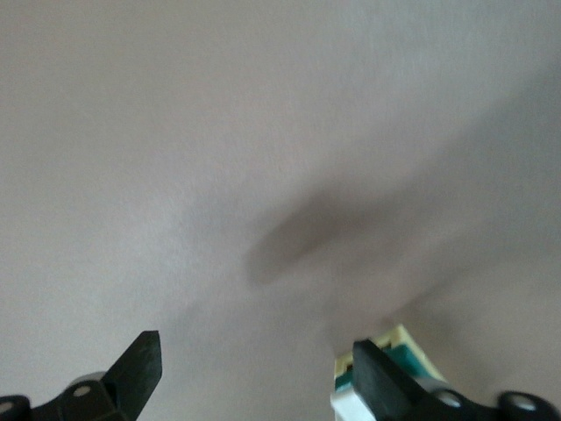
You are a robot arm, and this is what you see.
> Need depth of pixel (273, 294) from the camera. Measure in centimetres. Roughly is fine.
Estimated at 19 centimetres.
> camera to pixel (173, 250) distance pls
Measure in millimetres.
Depth: 200 millimetres.
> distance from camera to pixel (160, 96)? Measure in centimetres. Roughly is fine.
It's about 18 centimetres away.
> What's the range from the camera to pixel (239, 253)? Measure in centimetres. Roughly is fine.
19 centimetres, roughly.
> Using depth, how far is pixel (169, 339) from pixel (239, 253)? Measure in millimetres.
The distance is about 81 millimetres.
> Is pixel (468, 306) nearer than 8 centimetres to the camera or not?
No
